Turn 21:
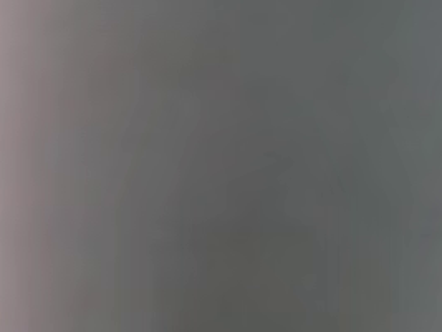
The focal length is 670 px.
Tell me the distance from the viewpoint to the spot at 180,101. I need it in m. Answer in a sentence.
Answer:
Relative to the camera, the spot at 180,101 sits at a depth of 0.047 m.
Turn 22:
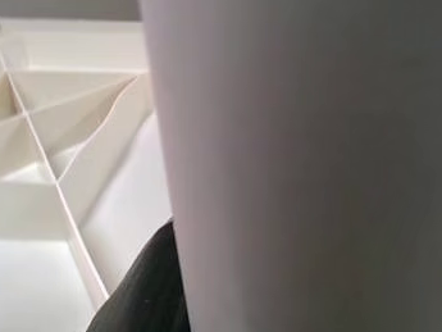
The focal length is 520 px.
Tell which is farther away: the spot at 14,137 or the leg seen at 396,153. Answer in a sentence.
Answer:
Depth comparison of the spot at 14,137 and the leg seen at 396,153: the farther is the spot at 14,137.
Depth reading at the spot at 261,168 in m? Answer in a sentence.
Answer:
The camera sees the spot at 261,168 at a depth of 0.051 m.
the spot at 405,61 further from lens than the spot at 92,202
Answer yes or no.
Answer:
no
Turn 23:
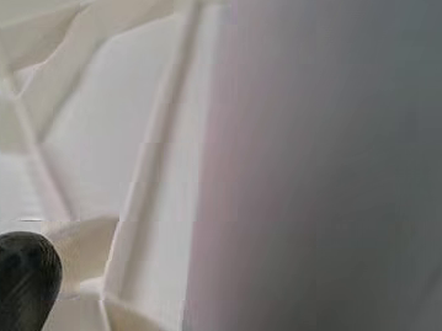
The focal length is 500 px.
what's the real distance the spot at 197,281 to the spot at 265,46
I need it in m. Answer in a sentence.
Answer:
The distance of the spot at 197,281 from the spot at 265,46 is about 0.027 m.
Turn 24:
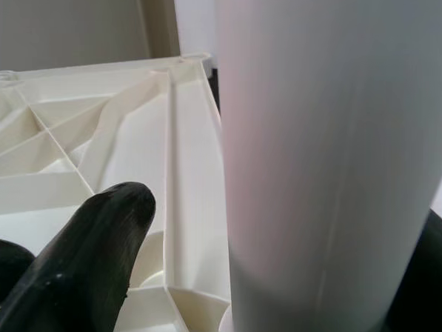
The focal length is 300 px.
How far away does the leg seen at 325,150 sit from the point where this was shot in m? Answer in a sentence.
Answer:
Along the camera's viewing axis, the leg seen at 325,150 is 0.049 m out.
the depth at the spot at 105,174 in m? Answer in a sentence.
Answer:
The spot at 105,174 is at a depth of 0.238 m.
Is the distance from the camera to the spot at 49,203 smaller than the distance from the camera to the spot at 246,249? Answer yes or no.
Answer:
no
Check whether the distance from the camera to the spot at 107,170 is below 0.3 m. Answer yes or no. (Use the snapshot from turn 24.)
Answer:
yes
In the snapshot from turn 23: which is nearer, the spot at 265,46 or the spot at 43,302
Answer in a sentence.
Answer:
When the spot at 265,46 and the spot at 43,302 are compared by distance to the camera, the closer is the spot at 265,46.
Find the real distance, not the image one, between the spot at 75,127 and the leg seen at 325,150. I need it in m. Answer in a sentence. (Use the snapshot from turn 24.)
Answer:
Measured point to point, the spot at 75,127 and the leg seen at 325,150 are 0.311 m apart.
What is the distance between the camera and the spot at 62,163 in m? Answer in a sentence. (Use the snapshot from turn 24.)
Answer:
The camera sees the spot at 62,163 at a depth of 0.267 m.
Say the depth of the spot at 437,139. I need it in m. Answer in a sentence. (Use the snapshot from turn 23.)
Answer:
From the look of it, the spot at 437,139 is 0.048 m from the camera.
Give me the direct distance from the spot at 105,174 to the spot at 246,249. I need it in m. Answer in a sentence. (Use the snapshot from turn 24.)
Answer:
The 3D distance between the spot at 105,174 and the spot at 246,249 comes to 0.203 m.
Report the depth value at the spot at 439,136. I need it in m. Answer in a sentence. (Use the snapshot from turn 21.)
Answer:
Relative to the camera, the spot at 439,136 sits at a depth of 0.049 m.
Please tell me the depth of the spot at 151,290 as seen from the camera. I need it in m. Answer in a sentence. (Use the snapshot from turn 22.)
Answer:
Along the camera's viewing axis, the spot at 151,290 is 0.065 m out.
